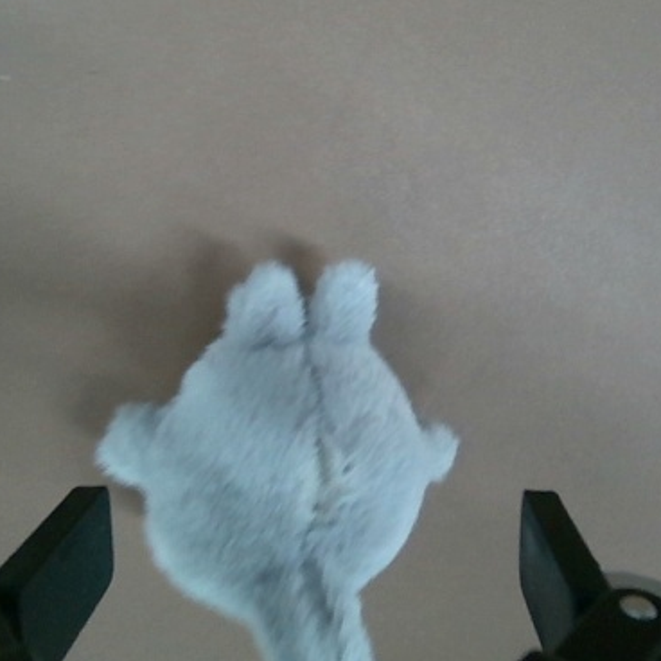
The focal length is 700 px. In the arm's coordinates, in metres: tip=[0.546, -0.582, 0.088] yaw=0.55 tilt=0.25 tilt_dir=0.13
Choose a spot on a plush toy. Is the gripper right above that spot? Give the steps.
Plush toy: pixel (291, 464)
Where the gripper would land: (294, 463)
Error right in the image: about 0.000 m
Error up in the image: about 0.000 m
Image right, in the arm's axes = (cos(yaw), sin(yaw)) = (cos(0.55), sin(0.55)) = (0.853, 0.523)
Image up, in the arm's axes = (-sin(yaw), cos(yaw)) = (-0.523, 0.853)
Move = error right * image right + error up * image up = 0.000 * (0.853, 0.523) + 0.000 * (-0.523, 0.853) = (0.000, 0.000) m
New position = tip + move = (0.546, -0.582) + (0.000, 0.000) = (0.546, -0.582) m
Distance to move = sqrt(0.000^2 + 0.000^2) = 0.000 m
Lined up (within 0.02 m)? 0.000 < 0.02, so yes
